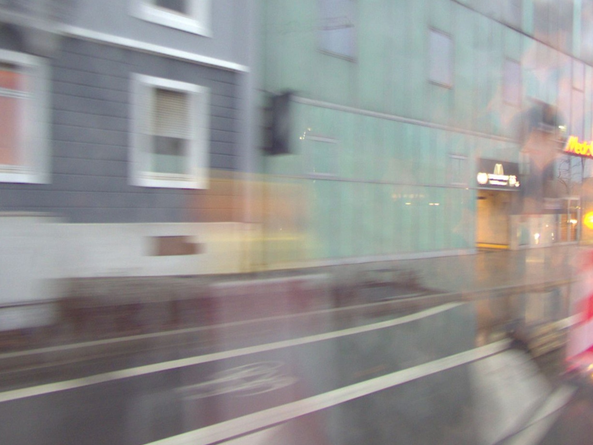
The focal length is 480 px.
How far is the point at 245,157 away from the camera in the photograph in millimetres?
11930

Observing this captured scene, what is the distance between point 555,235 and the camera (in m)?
22.4

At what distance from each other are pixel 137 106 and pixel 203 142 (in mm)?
1646

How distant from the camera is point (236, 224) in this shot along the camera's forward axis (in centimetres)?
1191

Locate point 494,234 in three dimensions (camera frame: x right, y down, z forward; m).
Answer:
(9.23, 0.55, 22.09)

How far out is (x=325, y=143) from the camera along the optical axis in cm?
1383

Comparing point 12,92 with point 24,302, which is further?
point 12,92

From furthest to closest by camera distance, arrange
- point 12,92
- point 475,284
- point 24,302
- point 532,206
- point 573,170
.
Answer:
1. point 573,170
2. point 532,206
3. point 475,284
4. point 12,92
5. point 24,302

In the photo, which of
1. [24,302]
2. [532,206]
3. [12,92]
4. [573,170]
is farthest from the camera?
[573,170]

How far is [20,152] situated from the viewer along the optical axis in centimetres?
936

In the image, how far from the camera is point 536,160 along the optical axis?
20.4 m

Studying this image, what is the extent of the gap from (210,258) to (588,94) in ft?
73.6

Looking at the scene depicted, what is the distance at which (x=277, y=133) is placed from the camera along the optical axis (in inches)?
471

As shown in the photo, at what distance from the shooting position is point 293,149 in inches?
521

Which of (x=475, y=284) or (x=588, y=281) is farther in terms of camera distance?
(x=475, y=284)

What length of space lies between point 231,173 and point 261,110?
1.91 m

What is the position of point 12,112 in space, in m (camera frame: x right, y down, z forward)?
(-5.38, -2.01, 9.25)

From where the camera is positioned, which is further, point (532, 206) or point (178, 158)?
point (532, 206)

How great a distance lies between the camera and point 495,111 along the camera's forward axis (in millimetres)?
19217

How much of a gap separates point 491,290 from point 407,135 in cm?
697

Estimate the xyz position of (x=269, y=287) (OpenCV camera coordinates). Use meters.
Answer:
(-0.47, 1.11, 8.52)

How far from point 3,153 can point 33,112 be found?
0.92m

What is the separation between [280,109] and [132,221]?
4341 mm
